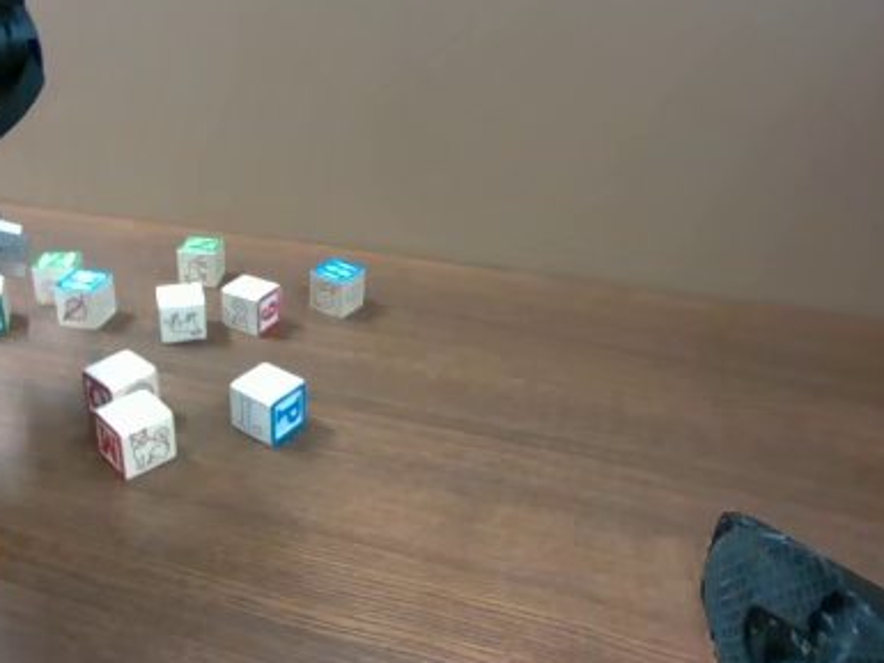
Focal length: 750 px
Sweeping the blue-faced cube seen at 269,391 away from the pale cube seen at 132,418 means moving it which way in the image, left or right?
Right
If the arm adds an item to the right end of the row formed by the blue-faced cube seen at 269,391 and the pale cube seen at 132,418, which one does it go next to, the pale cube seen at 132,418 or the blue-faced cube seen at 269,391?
The blue-faced cube
